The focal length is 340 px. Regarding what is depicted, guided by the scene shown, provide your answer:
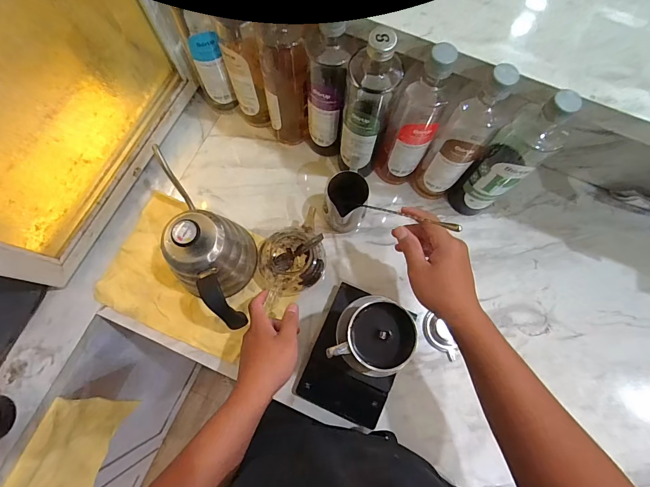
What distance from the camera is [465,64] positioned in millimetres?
412

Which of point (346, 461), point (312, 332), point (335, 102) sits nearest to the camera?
point (346, 461)

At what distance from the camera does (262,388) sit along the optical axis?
39.7 centimetres

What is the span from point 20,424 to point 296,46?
68.2cm

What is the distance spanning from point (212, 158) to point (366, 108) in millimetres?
314

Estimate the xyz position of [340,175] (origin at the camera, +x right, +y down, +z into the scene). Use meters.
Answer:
(0.023, -0.104, 0.527)

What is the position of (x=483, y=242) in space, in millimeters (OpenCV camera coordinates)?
(279, -2, 606)

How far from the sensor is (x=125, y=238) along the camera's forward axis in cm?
58.4

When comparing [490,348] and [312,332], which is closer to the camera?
[490,348]

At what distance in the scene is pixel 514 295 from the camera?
58.6cm

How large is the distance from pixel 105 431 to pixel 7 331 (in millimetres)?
269

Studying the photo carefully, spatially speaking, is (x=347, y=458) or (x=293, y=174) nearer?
(x=347, y=458)

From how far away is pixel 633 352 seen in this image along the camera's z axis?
57.2 cm

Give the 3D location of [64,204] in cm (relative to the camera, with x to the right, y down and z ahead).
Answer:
(-37.3, -5.5, 49.3)

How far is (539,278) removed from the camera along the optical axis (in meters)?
0.591

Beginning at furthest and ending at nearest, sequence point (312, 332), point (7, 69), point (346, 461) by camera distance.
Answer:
point (7, 69) > point (312, 332) > point (346, 461)

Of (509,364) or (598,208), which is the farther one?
(598,208)

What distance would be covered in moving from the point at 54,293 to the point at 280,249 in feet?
1.229

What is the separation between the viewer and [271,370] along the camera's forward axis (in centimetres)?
40.8

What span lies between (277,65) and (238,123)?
0.651ft

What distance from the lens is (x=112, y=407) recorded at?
2.147ft

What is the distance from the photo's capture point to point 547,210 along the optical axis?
0.623 metres

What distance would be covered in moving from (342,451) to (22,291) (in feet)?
1.771
